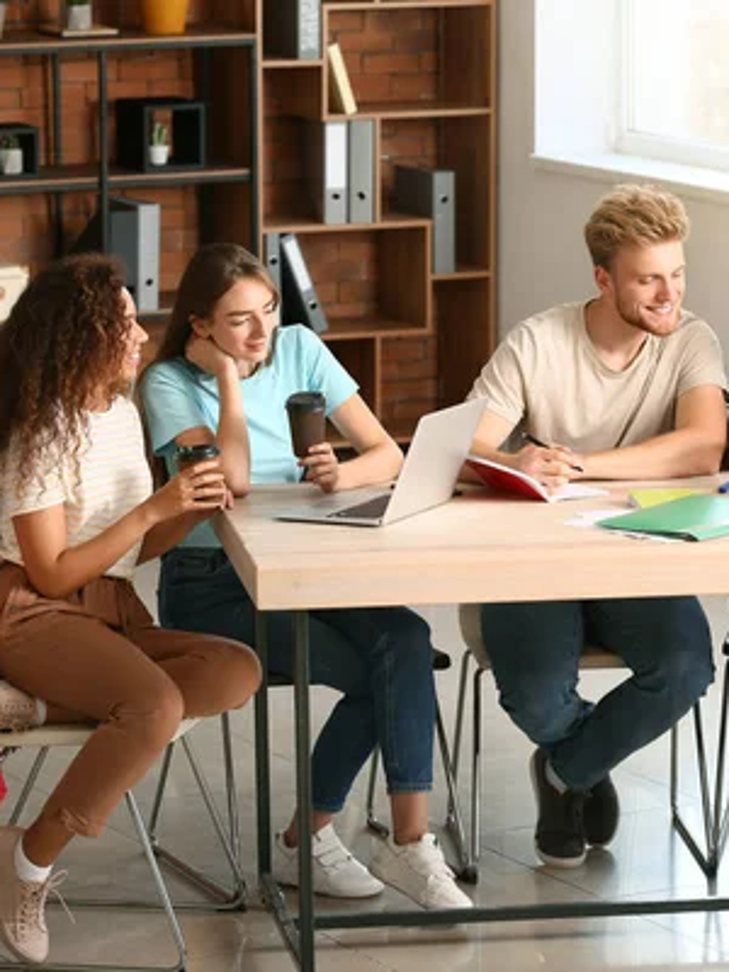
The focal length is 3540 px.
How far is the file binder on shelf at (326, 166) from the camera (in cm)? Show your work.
Edges: (326, 121), (328, 223)
True span ≈ 33.0 cm
Span in the image = √((328 - 326)² + (223 - 121)²) = 102 px
Depth = focal length · true span / span in the image = 3540 · 33.0 / 102 = 1145.3 cm
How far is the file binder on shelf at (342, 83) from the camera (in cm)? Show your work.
Edges: (329, 43), (350, 115)
True span ≈ 24.0 cm
Span in the image = √((350 - 329)² + (115 - 43)²) = 75 px
Depth = focal length · true span / span in the image = 3540 · 24.0 / 75 = 1132.8 cm
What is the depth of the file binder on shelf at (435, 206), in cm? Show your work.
Edges: (436, 168), (437, 274)
True span ≈ 34.9 cm
Span in the image = √((437 - 436)² + (274 - 168)²) = 106 px
Depth = focal length · true span / span in the image = 3540 · 34.9 / 106 = 1165.5 cm
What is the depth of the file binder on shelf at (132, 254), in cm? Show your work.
Edges: (140, 199), (140, 311)
True span ≈ 34.4 cm
Span in the image = 311 - 199 = 112 px
Depth = focal length · true span / span in the image = 3540 · 34.4 / 112 = 1087.3 cm
